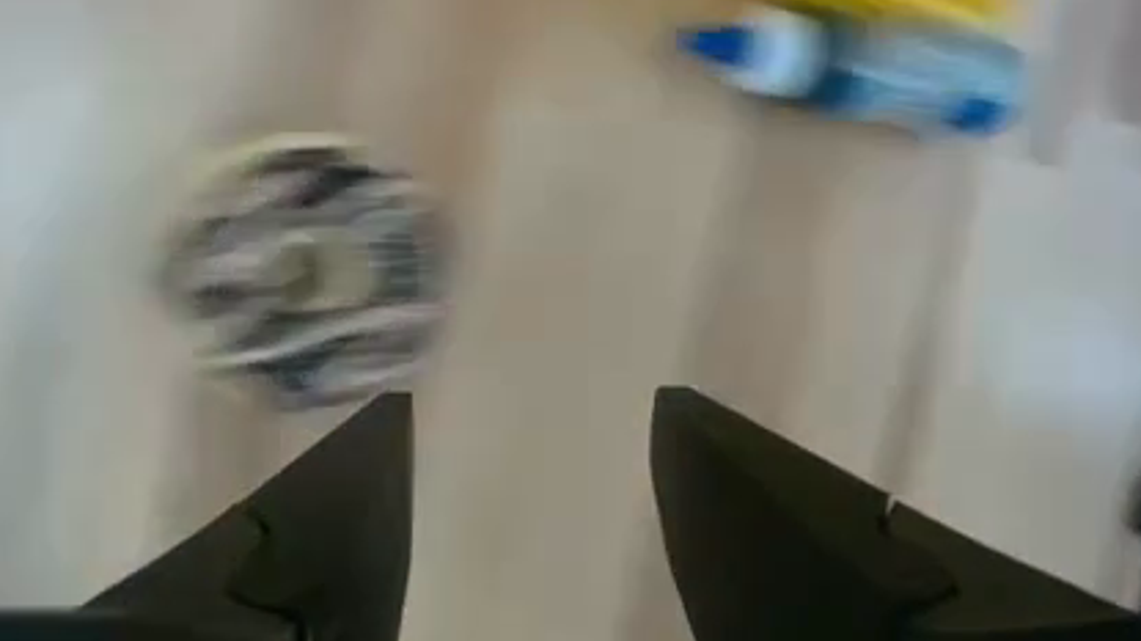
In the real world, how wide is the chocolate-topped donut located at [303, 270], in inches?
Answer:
Somewhere near 3.5 inches.
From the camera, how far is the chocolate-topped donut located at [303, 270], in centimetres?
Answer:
Looks like 26.4 centimetres.
